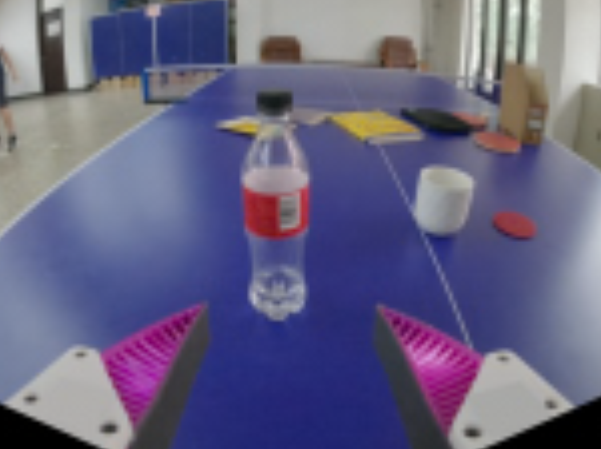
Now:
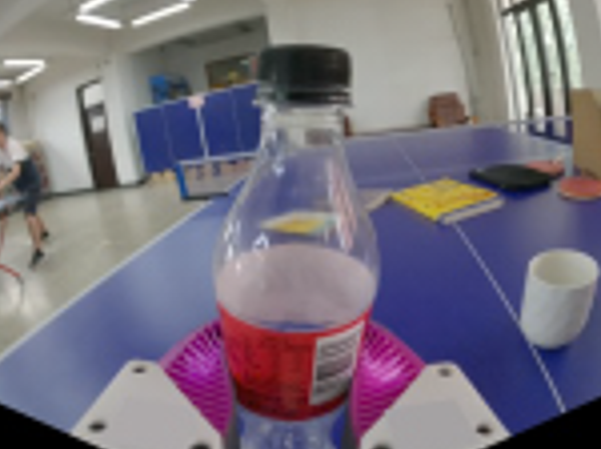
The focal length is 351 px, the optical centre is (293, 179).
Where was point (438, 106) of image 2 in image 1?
[390, 47]
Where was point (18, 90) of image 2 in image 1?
out of view
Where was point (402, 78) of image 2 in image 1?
[360, 15]
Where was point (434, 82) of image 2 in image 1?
[390, 24]
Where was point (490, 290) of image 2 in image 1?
[396, 193]
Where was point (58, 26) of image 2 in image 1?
out of view
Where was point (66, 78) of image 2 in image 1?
out of view
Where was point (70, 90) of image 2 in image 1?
out of view
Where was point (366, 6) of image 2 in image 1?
out of view
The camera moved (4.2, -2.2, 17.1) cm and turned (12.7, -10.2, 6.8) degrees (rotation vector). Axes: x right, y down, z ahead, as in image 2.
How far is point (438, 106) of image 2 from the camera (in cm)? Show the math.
Match in image 1: (390, 47)
Lens distortion: too large to triangulate
Estimated depth ~ 575.2 cm
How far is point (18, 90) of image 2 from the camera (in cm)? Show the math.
Match in image 1: out of view, so can't triangulate
Estimated depth ~ 732.1 cm
